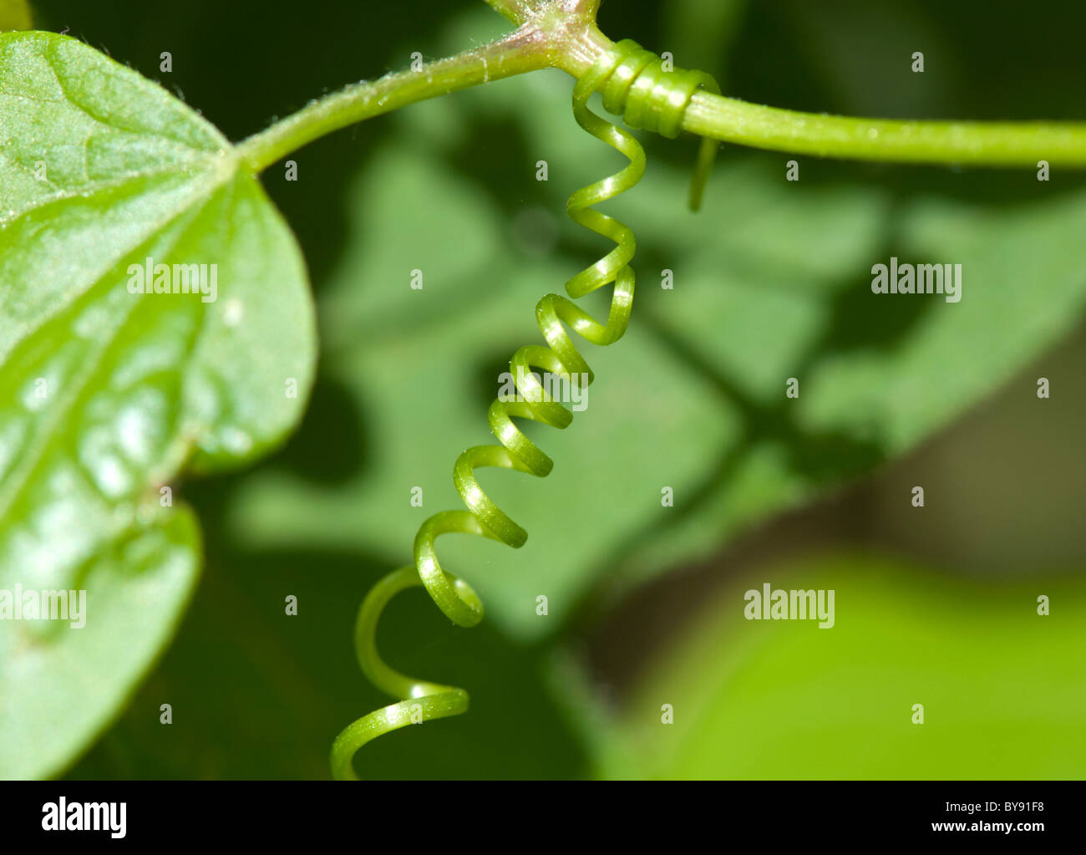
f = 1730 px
(1) Could you estimate how far the tendril spiral coil at (560, 354) is from the camera? Answer in a sentence.
Solution: It's roughly 9.9 centimeters from the lens.
(2) Planning a pinch grasp on the tendril spiral coil at (560, 354): how wide is it? Answer in a sentence.
Solution: It measures about 0.4 centimeters.
